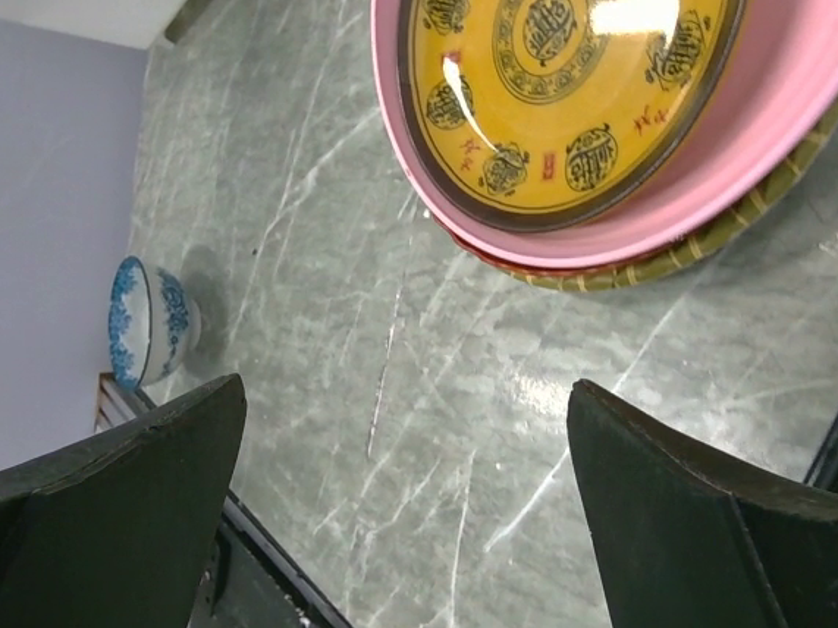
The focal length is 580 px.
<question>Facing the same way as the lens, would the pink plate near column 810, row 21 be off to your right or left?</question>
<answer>Right</answer>
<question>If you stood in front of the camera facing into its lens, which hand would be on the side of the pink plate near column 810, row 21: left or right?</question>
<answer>Left</answer>
